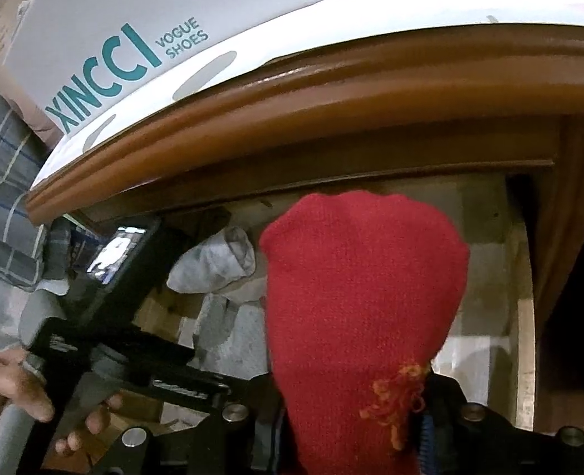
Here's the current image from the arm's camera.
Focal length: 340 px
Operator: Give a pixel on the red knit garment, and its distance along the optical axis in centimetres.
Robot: (357,305), 8.1 cm
